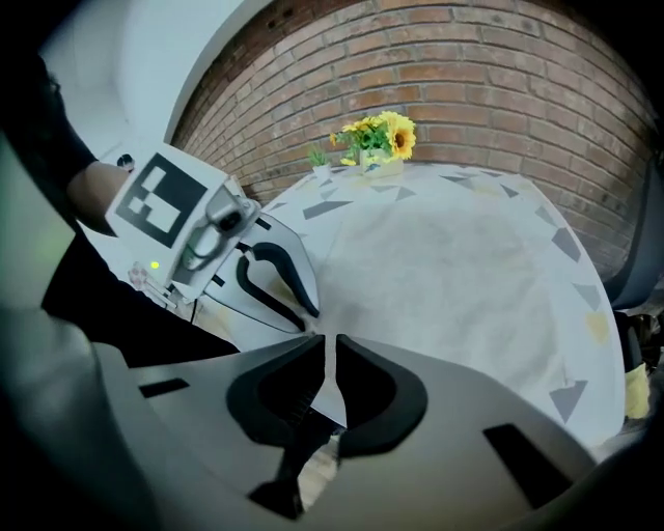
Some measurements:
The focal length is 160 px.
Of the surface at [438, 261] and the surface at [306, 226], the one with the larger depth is the surface at [306, 226].
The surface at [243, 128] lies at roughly 55 centimetres from the camera.
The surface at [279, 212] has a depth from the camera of 40 centimetres.
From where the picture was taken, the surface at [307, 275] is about 15 centimetres away.
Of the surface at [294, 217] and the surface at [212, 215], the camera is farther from the surface at [294, 217].
